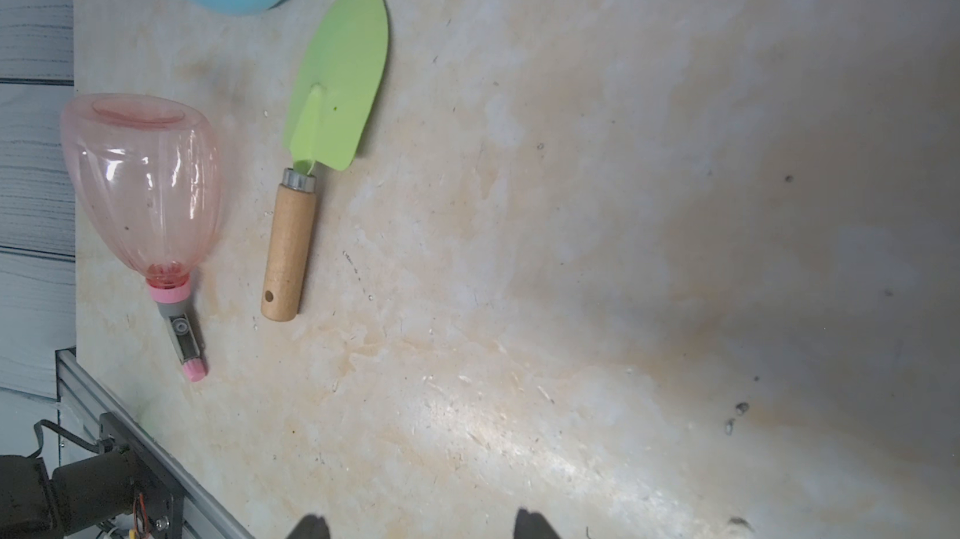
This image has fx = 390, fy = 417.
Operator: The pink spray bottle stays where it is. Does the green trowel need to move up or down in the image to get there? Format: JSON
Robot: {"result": "down"}
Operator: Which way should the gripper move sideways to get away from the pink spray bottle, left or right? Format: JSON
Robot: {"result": "right"}
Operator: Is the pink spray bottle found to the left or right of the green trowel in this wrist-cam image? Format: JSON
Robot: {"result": "left"}
